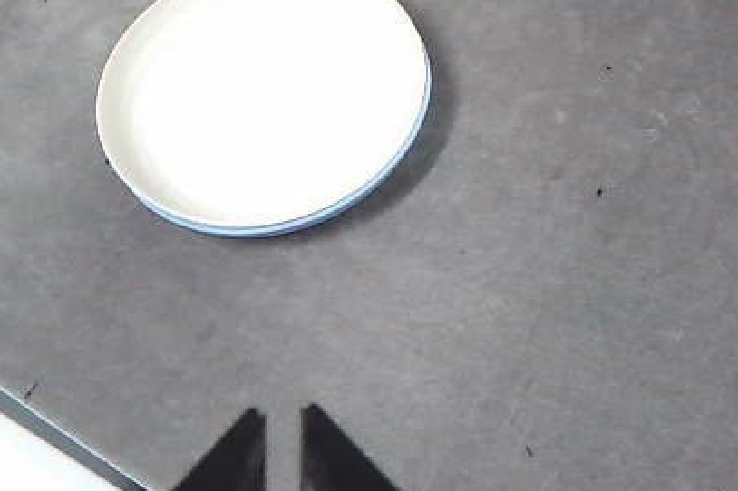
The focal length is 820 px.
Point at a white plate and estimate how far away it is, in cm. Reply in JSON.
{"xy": [262, 96], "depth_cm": 51.7}
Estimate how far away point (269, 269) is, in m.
0.465
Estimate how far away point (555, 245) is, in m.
0.429
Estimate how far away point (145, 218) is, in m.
0.506
